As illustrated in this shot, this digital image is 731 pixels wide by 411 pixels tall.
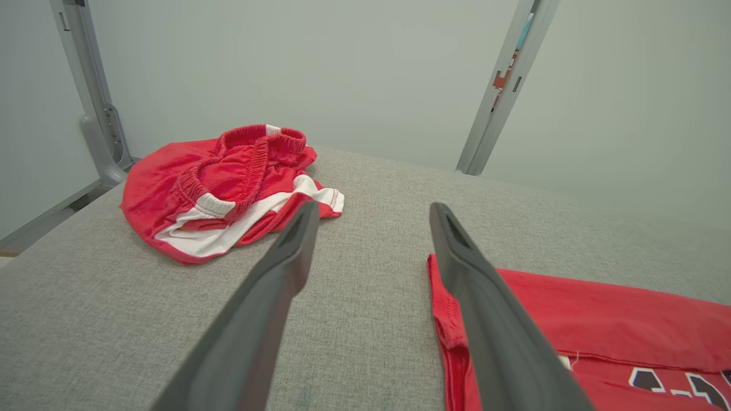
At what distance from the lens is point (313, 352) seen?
0.582 ft

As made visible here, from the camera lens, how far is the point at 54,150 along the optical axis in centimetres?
56.3

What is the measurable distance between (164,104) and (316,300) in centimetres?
78.9

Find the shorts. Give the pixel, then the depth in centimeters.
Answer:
(223, 188), 24.0 centimeters

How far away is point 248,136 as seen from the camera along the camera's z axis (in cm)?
31.8

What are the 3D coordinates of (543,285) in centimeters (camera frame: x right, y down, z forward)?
(16.1, 7.9, 24.6)

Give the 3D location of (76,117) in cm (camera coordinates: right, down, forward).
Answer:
(-65.1, -17.9, 60.1)

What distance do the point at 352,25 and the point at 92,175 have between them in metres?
0.728

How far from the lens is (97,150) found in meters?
0.661

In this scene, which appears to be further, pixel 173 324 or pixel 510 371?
pixel 173 324

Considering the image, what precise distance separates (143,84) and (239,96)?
10.17 inches

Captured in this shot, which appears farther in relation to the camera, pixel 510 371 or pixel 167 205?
pixel 167 205

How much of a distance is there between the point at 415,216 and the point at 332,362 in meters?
0.176

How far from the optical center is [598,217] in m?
0.397

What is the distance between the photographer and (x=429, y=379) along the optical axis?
17.5 cm

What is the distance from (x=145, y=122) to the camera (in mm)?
759

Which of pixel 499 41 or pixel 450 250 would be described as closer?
pixel 450 250

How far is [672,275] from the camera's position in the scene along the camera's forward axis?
0.298m
